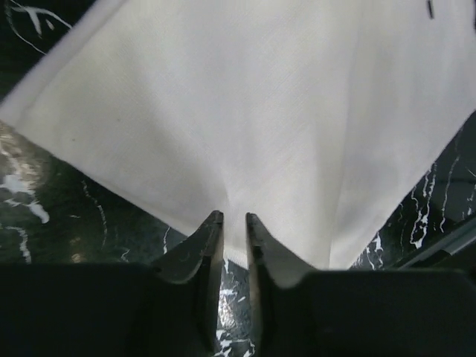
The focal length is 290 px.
- the cloth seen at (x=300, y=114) left or right of hand: right
- fingertip advance needed to reach the cloth (centimetres): 5.9
